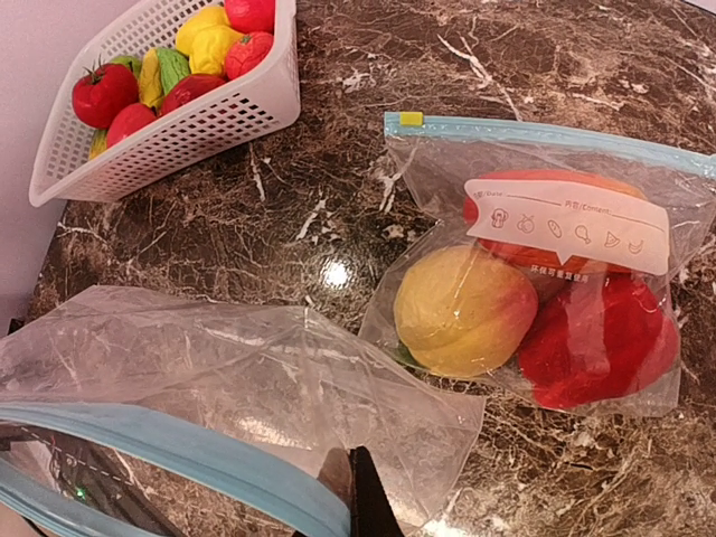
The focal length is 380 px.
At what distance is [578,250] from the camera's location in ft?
0.50

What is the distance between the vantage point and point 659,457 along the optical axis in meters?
0.18

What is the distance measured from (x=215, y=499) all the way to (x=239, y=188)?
0.28 m

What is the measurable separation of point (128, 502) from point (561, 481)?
402 mm

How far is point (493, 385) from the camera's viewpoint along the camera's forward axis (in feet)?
0.76

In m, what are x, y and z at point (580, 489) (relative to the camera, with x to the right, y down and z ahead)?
(0.155, 0.147, 0.195)

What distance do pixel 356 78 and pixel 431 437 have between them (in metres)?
0.31

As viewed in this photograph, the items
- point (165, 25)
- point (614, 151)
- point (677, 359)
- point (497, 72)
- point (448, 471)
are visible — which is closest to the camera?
point (677, 359)

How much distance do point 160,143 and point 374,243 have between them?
20.3 centimetres

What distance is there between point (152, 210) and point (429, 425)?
351mm

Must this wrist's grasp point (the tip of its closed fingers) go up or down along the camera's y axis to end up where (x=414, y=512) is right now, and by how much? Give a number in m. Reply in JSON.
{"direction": "down", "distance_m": 0.112}

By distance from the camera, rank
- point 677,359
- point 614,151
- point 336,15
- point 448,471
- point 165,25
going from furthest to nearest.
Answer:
point 165,25 > point 336,15 > point 448,471 > point 614,151 > point 677,359

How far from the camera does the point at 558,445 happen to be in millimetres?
208

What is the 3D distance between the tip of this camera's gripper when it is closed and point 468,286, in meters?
0.11

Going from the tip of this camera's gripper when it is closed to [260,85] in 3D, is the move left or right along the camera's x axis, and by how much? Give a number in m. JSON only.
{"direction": "left", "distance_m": 0.064}

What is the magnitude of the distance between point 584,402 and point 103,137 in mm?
506

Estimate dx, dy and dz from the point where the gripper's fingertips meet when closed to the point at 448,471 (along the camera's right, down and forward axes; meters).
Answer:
(0.065, 0.080, 0.128)

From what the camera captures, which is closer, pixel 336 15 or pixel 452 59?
pixel 452 59

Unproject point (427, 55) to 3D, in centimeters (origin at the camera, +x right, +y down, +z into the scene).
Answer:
(7.4, -19.9, 31.3)

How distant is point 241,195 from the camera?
0.34 meters

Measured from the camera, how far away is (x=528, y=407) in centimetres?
22.2

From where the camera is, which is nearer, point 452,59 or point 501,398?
point 501,398

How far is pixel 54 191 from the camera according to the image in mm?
298

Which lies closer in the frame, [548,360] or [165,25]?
[548,360]

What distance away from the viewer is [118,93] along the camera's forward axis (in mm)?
338

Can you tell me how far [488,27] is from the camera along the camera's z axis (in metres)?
0.30

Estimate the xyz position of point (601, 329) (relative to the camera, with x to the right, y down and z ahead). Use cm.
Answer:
(12.0, 2.8, 15.2)
